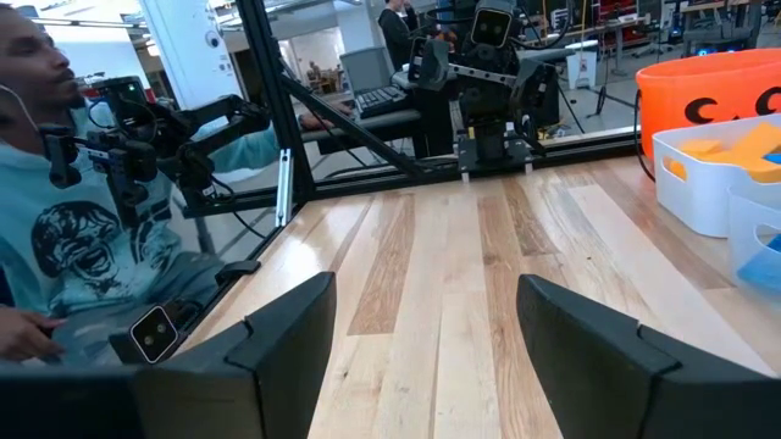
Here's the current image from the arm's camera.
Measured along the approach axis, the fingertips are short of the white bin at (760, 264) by 18 cm.
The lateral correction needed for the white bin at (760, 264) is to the right.
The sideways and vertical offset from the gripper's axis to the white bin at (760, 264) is 28 cm to the right and 8 cm down.
